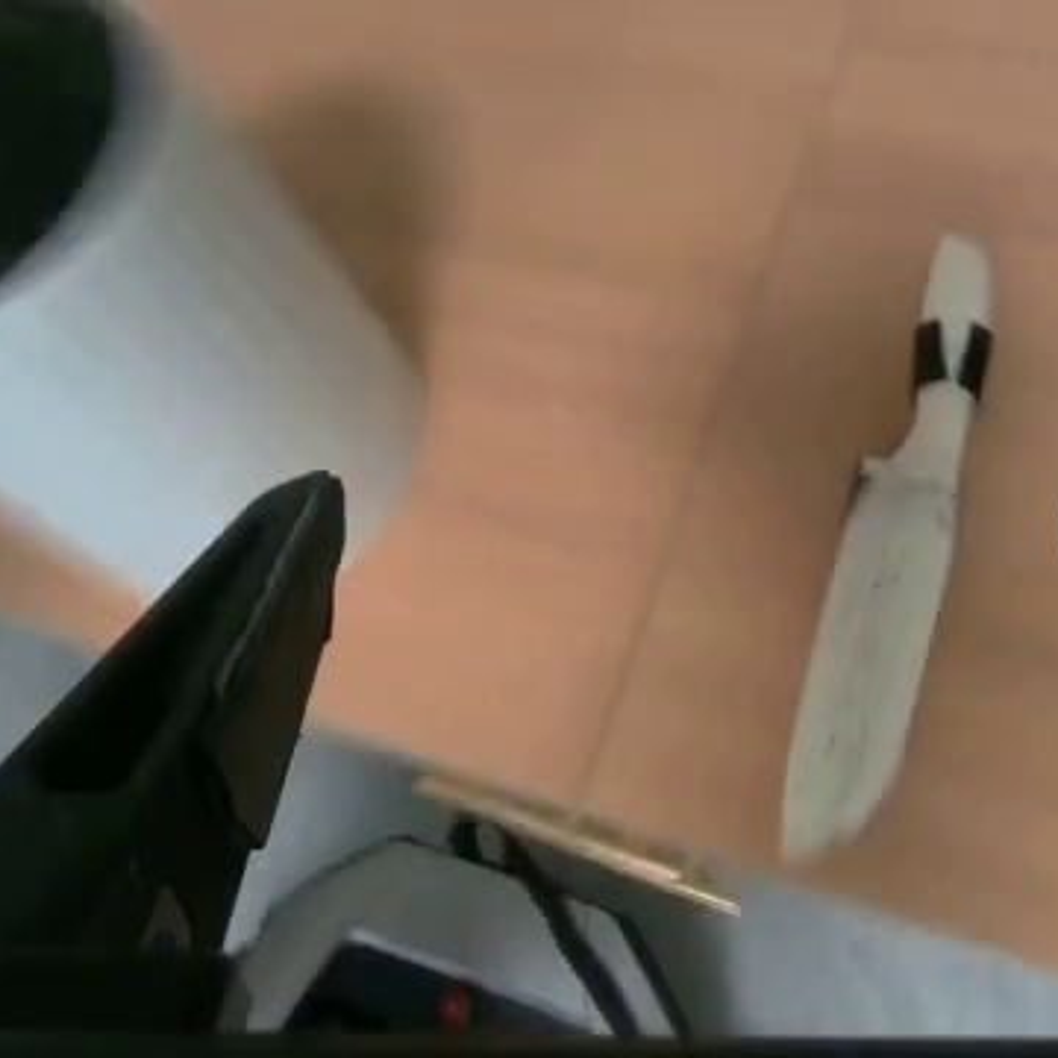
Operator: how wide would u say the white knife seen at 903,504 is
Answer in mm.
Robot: A grasp on the white knife seen at 903,504 requires a jaw opening of about 41 millimetres.
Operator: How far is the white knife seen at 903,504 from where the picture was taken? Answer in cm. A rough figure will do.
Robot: From the lens, the white knife seen at 903,504 is about 38 centimetres away.
